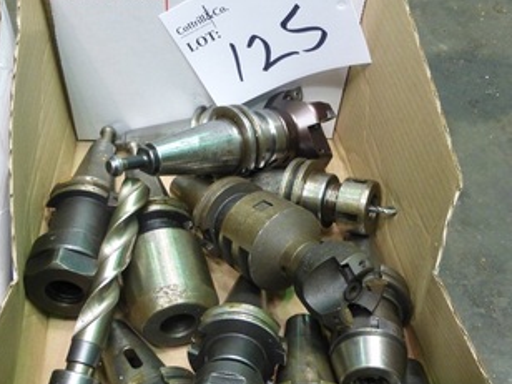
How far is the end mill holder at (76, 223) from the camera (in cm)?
45.3
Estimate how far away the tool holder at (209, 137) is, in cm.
45.4
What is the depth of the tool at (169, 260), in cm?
43.4
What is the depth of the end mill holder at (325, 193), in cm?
46.4
